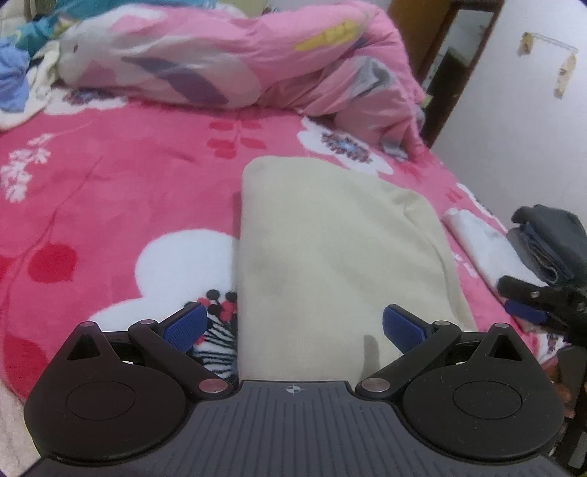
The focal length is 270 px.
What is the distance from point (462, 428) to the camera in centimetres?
4.1

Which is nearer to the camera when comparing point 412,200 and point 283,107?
point 412,200

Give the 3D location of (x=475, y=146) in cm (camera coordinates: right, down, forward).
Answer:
(125.4, -65.6, 152.1)

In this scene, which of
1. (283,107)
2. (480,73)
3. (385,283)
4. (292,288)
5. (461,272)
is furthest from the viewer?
(480,73)

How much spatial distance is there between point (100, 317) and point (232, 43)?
454 millimetres

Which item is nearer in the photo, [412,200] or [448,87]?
[412,200]

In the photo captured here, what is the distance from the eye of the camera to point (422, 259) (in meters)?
0.233

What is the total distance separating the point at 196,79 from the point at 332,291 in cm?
43.7

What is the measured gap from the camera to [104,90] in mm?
401

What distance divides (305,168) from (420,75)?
285.0 cm

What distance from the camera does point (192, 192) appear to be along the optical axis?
0.268 metres

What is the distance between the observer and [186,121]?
408 mm

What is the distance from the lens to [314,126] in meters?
0.602

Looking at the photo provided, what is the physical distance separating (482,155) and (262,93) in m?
1.640

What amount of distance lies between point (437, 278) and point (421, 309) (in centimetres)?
4.9

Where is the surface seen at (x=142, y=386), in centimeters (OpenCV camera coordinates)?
(-3.9, 3.7, 5.5)

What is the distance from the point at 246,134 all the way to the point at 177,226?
11.25 inches

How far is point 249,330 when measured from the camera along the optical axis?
150 mm

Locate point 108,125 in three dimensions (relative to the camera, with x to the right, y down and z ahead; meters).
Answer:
(-0.281, -0.174, 0.316)

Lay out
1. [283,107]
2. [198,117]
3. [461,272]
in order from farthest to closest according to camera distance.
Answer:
[283,107] > [198,117] > [461,272]

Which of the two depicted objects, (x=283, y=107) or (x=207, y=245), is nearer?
(x=207, y=245)

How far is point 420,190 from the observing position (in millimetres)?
564

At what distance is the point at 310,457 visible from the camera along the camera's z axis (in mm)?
40
